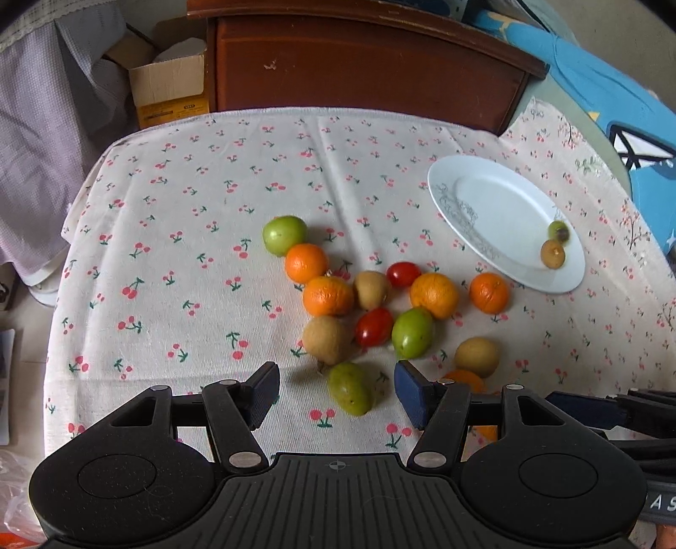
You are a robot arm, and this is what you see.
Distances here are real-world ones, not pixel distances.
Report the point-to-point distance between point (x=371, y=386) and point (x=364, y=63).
35.9 cm.
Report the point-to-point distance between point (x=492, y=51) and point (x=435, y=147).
17.1 cm.
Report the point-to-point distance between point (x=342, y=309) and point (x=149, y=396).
12.5 cm.
